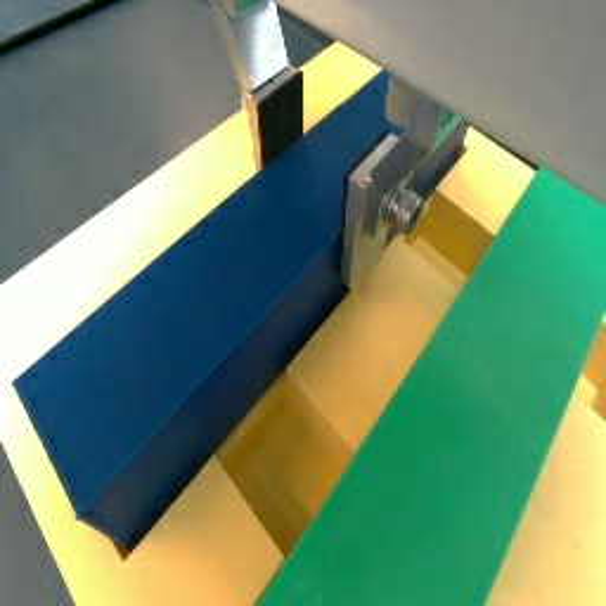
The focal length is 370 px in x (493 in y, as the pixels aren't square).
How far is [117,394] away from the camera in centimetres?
9.5

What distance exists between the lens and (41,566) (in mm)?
148

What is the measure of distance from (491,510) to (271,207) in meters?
0.092

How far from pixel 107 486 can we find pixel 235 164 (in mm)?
124

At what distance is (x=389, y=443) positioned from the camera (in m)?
0.096

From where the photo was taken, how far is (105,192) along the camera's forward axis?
0.782ft

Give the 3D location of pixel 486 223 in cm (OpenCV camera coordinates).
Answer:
(8.7, -2.7, 16.9)

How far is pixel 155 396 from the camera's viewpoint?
0.310 ft

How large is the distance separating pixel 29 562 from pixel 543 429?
0.189 metres

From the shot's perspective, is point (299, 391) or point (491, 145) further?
point (491, 145)

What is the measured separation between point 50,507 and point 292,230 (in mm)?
97

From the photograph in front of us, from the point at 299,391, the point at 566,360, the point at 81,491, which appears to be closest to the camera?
the point at 81,491

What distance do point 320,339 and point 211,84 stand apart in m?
0.225

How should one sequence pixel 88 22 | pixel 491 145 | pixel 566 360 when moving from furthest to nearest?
pixel 88 22, pixel 491 145, pixel 566 360

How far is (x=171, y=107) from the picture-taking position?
28.0 cm

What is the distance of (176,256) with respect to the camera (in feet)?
0.382

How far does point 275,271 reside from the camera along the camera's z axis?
0.374 feet

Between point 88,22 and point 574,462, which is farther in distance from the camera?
point 88,22

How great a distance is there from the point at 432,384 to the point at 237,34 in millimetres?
102

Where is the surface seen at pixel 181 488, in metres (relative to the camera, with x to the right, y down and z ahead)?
(-0.036, 0.044, 0.115)

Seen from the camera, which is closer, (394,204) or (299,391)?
(394,204)

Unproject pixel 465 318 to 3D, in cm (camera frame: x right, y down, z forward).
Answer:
(5.2, 0.4, 11.3)

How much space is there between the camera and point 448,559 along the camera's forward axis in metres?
0.085
